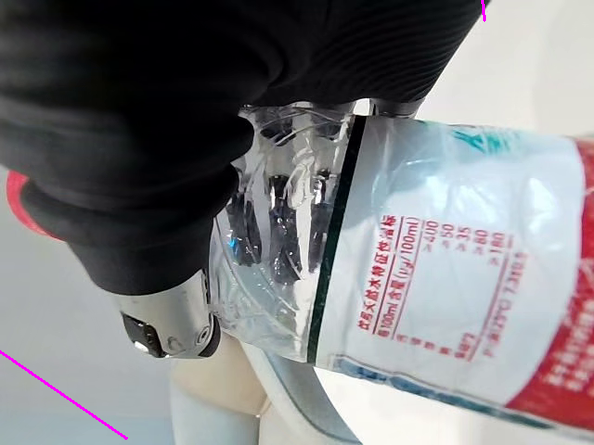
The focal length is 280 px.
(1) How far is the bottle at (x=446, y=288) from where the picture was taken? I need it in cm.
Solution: 6.8 centimeters
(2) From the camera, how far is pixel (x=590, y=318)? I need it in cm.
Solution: 6.1 centimeters
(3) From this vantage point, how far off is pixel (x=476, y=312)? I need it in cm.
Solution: 6.7 centimeters
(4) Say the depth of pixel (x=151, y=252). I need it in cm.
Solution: 6.3 centimeters
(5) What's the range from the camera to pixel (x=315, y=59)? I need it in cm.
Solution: 6.3 centimeters
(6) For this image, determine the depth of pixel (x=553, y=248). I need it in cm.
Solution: 6.3 centimeters
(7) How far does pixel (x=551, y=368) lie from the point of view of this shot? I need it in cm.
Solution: 6.5 centimeters
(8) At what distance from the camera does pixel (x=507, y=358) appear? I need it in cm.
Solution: 6.7 centimeters
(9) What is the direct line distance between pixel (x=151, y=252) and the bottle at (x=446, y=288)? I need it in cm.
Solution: 7.0 centimeters
